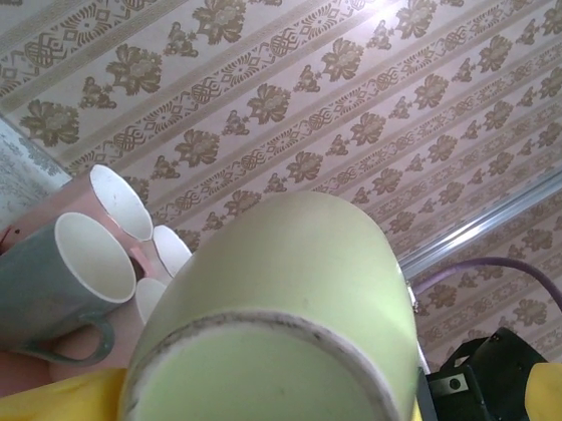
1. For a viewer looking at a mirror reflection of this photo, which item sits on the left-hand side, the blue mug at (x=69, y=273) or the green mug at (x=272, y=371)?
the green mug
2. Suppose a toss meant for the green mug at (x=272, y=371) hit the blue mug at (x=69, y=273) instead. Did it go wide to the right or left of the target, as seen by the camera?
left
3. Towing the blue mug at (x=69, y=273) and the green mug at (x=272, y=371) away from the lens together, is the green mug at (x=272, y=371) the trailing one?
yes
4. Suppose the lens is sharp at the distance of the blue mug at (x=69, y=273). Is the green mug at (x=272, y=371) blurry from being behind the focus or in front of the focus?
in front of the focus
